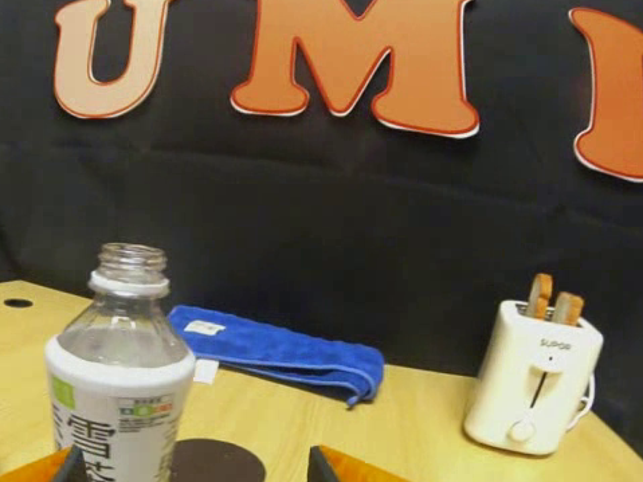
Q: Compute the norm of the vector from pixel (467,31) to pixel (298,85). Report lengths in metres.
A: Approx. 0.261 m.
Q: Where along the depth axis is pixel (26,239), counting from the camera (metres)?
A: Approx. 0.702 m.
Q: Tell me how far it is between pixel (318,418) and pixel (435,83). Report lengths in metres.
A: Approx. 0.477 m.
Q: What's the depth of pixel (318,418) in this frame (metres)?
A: Approx. 0.421 m.
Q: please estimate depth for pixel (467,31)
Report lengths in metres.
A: Approx. 0.507 m.
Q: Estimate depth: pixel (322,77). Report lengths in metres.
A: Approx. 0.559 m.
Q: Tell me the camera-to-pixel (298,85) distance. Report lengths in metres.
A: Approx. 0.570 m.
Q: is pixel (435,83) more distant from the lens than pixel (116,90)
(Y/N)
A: N.
